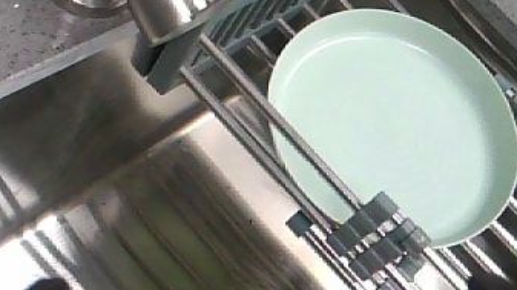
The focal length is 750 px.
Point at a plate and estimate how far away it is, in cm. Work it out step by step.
Position in the image: (398, 123)
Endpoints: (316, 20), (497, 214)
Size in pixels = sqrt((497 - 316)**2 + (214 - 20)**2) = 265 px
Actual size ~ 18.5 cm
Depth = focal length * actual size / size in pixels = 750 * 18.5 / 265 = 52.4 cm
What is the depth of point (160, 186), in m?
0.597
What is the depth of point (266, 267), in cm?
60.8
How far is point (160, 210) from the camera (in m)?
0.587
